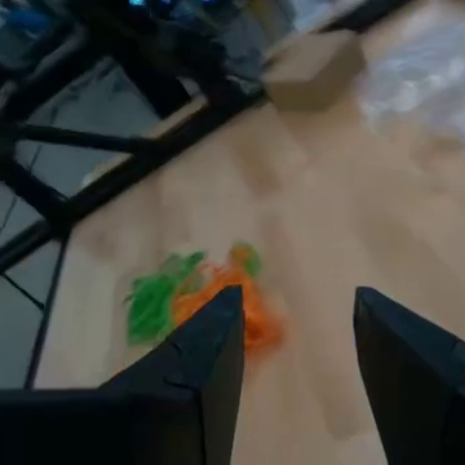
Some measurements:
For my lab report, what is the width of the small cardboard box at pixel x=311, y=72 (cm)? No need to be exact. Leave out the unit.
14
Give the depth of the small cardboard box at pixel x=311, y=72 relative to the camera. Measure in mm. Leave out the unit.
545
